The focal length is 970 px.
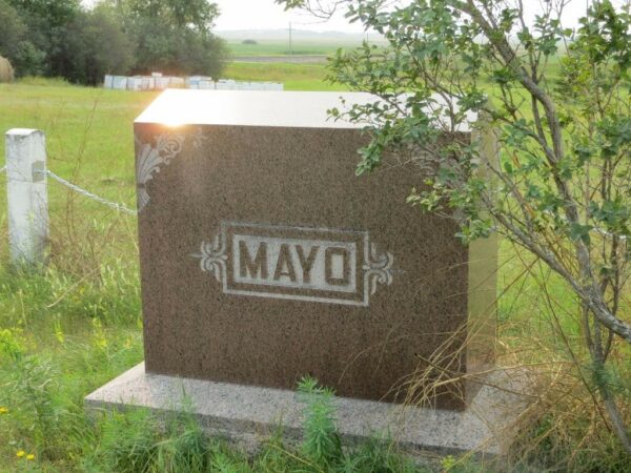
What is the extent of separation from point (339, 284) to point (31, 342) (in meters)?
2.01

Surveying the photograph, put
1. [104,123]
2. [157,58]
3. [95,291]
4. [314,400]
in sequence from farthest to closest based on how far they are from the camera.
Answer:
[157,58] > [104,123] > [95,291] > [314,400]

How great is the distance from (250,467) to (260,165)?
108 centimetres

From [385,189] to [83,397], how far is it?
1.52 meters

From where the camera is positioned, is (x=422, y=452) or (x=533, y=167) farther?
(x=422, y=452)

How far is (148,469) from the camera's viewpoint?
336 centimetres

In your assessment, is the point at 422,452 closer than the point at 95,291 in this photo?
Yes

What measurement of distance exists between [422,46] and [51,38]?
42008 millimetres

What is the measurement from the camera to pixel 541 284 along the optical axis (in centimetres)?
324

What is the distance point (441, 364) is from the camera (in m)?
3.46

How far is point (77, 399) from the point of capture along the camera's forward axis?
3893mm

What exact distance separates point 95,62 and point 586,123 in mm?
40773

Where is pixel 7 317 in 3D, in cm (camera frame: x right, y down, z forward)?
(-165, 44, 521)

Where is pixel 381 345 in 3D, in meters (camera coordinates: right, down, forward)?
(0.24, 0.39, 3.49)

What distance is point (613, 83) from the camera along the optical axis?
9.49ft

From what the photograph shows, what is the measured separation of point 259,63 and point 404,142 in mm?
65772

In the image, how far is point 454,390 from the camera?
344 cm

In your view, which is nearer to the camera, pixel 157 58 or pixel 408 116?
pixel 408 116

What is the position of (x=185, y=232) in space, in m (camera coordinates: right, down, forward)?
(-0.50, -0.01, 3.73)

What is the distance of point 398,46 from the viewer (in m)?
2.78

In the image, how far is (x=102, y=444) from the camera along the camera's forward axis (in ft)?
11.2

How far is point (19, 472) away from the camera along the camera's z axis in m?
3.47

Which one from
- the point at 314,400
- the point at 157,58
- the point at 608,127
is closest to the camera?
the point at 608,127
